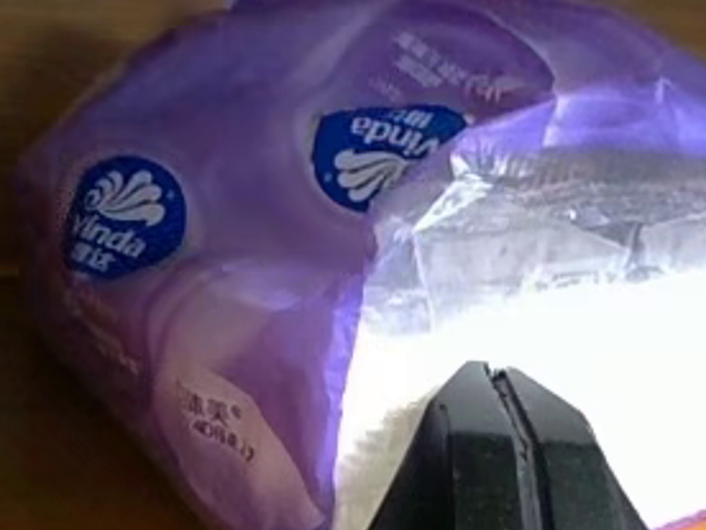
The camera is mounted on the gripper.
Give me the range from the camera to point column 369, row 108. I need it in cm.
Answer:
Approx. 13.6 centimeters.
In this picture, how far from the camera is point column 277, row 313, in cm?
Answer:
Approx. 11.5 centimeters.
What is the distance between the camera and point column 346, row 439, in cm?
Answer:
Approx. 10.9 centimeters.
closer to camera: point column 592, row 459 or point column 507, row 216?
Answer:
Point column 592, row 459.
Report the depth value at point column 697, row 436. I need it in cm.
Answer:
Approx. 14.2 centimeters.
